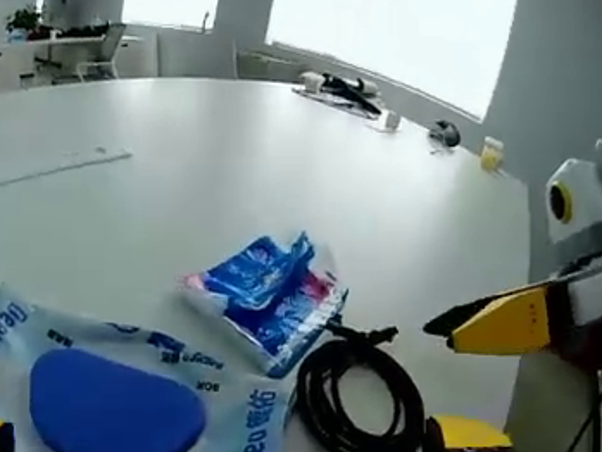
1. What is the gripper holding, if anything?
Nothing
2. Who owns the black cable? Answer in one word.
Unknown
3. Estimate the true distance between the smaller blue-and-white wrapped pack at (264, 294) and pixel (325, 87).
1562 mm
4. camera to the smaller blue-and-white wrapped pack at (264, 294) distance pls
281 mm
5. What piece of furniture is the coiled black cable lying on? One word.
Table
6. camera to pixel (290, 290) distance pls
310 mm
7. Compute the depth of the large white table at (175, 164) in camera coordinates.
494 mm
